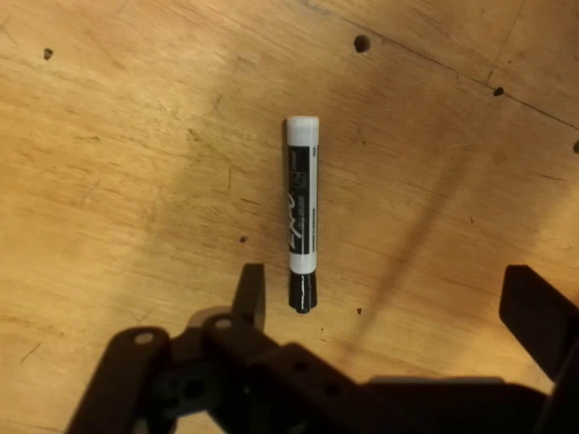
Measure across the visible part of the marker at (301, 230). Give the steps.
True size ≈ 12.0 cm
Opposite edges: (301, 116), (301, 314)
Size in pixels = 314 − 116 = 198 px
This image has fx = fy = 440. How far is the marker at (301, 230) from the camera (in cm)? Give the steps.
Depth = focal length × true size ÷ size in pixels = 440 × 12.0 ÷ 198 = 26.7 cm
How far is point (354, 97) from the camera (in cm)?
25.9
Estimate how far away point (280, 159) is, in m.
0.263
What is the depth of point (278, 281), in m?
0.284
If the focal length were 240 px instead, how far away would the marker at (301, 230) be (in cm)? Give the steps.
Depth = focal length × true size ÷ size in pixels = 240 × 12.0 ÷ 198 = 14.5 cm
